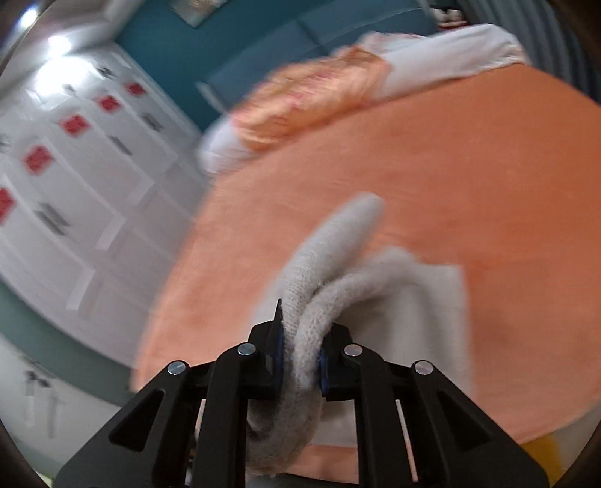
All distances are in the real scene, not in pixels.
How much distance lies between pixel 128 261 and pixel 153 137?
3.368ft

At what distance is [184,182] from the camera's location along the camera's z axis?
1659 millimetres

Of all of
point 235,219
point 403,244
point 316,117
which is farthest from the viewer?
point 316,117

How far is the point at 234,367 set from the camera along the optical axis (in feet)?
0.223

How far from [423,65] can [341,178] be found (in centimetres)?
58.3

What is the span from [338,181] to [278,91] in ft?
2.090

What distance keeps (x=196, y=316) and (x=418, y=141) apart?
0.676m

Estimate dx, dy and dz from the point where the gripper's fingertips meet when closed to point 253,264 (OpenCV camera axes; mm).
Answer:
(-104, 8, 379)

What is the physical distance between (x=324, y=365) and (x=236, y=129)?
1093 mm

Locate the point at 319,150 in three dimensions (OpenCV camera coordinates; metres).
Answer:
(0.063, -0.297, 0.691)

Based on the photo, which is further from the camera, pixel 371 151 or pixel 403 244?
pixel 371 151

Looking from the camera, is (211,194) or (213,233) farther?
(211,194)

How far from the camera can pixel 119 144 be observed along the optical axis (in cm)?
114.9

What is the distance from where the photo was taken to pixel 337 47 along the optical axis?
116.5cm

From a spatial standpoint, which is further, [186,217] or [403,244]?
[186,217]

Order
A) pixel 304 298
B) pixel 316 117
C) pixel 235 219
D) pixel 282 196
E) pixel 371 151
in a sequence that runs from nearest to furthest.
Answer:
pixel 304 298 < pixel 371 151 < pixel 282 196 < pixel 235 219 < pixel 316 117

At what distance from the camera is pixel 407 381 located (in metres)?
0.064

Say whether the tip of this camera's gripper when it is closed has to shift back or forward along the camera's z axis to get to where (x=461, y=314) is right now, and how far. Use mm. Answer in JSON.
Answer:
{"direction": "forward", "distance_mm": 82}

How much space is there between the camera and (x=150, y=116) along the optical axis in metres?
1.427

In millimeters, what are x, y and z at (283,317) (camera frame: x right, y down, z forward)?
(-8, 33, 100)

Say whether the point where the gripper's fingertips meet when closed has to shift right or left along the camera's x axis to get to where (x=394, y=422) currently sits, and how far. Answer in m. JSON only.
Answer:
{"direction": "right", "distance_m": 0.024}

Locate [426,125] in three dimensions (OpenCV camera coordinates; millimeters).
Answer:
(320, -299, 465)

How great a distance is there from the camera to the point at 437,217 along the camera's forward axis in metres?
0.313

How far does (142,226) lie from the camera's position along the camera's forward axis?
1.243 meters

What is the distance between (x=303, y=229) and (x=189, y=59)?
2.008m

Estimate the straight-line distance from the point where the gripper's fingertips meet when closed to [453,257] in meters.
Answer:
0.243

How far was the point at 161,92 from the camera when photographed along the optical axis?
1.565 m
